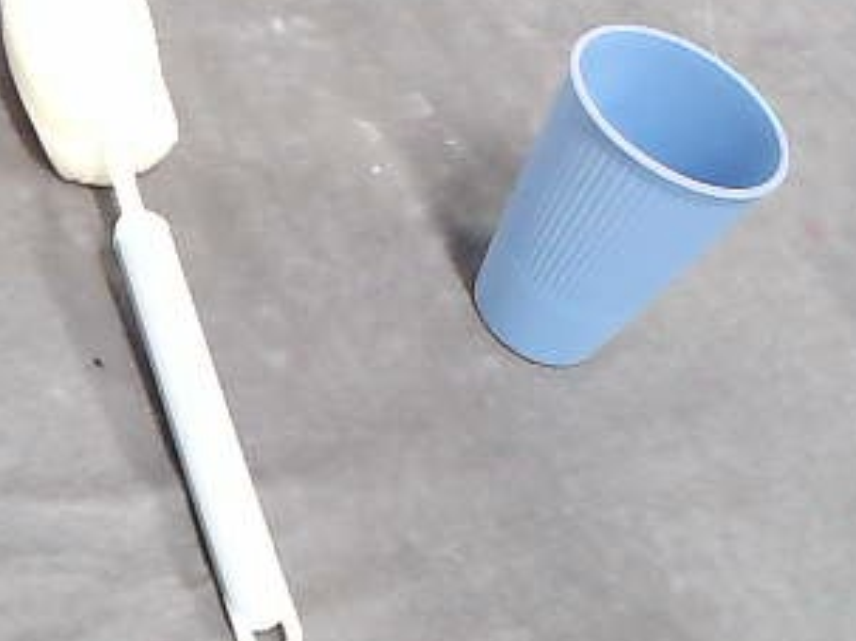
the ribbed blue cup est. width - 7.0 centimetres.
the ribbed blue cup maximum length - 12.5 centimetres.
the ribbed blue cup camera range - 41.3 centimetres.
